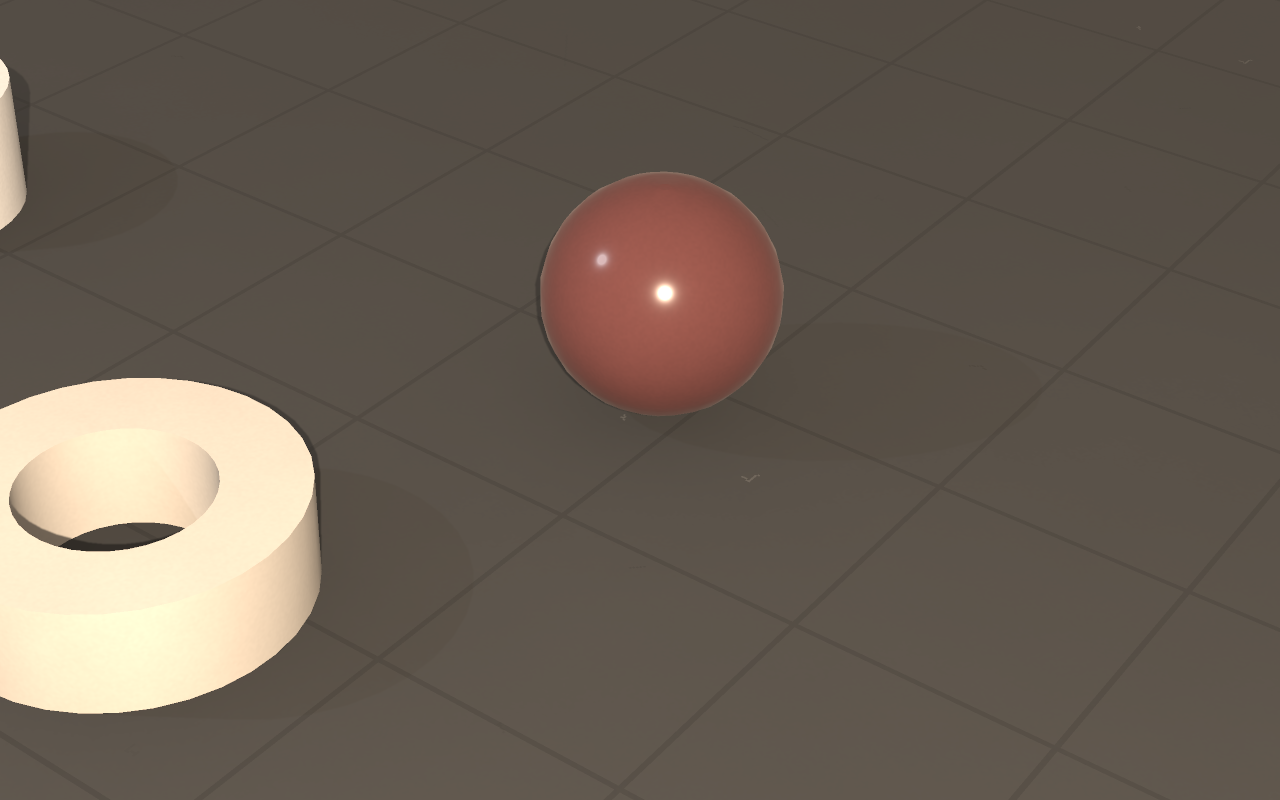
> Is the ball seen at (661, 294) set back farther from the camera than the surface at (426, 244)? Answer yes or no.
No.
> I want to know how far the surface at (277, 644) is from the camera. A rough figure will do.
0.34 m.
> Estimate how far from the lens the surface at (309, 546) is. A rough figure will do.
0.34 m.
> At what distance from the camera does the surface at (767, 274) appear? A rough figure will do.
0.38 m.
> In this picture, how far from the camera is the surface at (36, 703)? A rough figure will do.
0.33 m.
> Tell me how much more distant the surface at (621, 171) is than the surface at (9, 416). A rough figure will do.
0.11 m.
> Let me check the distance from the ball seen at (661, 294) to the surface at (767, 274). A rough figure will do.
0.02 m.
